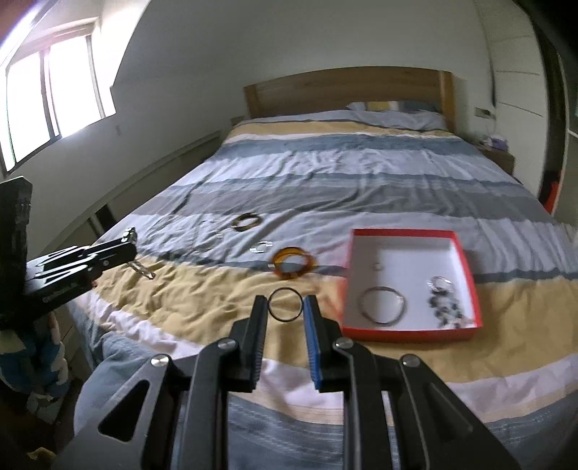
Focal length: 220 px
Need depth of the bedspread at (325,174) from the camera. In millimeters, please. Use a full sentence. The distance between the lens and the bedspread at (325,174) is 733 mm.
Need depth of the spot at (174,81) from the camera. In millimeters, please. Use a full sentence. The distance between the lens and the spot at (174,81) is 1408 mm.
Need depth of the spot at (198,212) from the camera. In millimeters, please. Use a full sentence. The distance between the lens and the spot at (198,212) is 675 mm.
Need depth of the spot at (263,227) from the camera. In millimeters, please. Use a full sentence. The distance between the lens and the spot at (263,227) is 517 mm.
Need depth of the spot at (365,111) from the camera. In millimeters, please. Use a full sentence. The distance between the lens and the spot at (365,111) is 1371 mm.
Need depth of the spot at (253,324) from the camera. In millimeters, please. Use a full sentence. The distance between the lens and the spot at (253,324) is 93 mm.
